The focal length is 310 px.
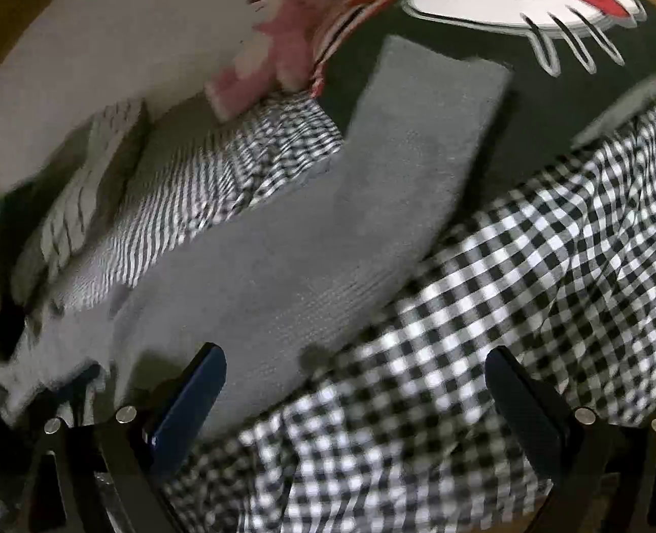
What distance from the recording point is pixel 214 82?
598 millimetres

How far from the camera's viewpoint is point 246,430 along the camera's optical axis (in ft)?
0.562

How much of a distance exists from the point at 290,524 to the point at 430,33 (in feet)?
1.487

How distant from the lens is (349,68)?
0.368m

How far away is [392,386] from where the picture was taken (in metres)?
0.160

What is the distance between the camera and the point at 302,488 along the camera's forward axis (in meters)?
0.153

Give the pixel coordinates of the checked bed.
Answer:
(535,291)

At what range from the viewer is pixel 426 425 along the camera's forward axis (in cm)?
14.5

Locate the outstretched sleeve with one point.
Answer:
(423, 128)

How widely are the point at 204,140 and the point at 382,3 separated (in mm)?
404

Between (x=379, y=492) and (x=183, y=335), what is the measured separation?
0.159 meters

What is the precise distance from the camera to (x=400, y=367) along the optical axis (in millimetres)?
161

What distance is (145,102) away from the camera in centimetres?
100.5

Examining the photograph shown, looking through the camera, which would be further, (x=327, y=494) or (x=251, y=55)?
(x=251, y=55)

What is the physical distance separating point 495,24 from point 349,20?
0.314 metres

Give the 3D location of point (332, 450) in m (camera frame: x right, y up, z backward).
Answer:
(0.000, -0.104, -0.157)

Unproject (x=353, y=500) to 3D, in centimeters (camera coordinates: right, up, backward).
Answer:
(1.2, -13.3, -14.3)

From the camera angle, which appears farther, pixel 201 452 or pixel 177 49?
pixel 177 49

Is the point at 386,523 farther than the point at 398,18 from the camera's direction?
No
